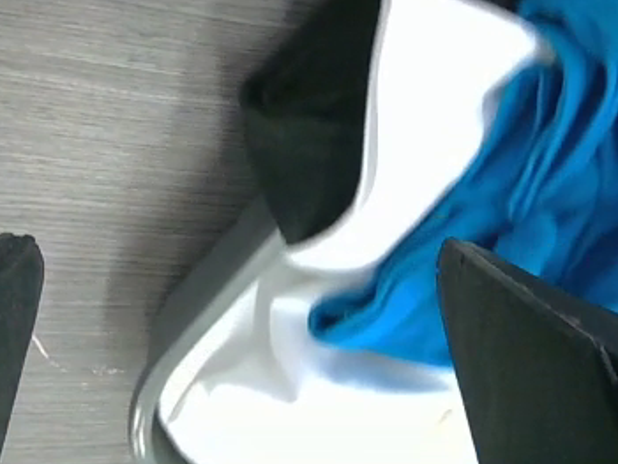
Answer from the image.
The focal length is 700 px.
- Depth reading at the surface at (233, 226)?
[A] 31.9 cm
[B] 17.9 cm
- A
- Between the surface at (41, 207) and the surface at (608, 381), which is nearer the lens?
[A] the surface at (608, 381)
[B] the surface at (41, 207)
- A
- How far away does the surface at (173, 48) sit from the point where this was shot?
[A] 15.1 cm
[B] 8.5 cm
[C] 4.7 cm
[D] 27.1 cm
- D
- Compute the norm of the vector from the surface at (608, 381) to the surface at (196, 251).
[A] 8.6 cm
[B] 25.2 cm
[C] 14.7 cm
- B
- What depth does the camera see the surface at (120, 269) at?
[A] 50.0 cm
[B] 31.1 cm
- B
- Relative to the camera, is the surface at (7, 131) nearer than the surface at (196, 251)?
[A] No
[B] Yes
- B
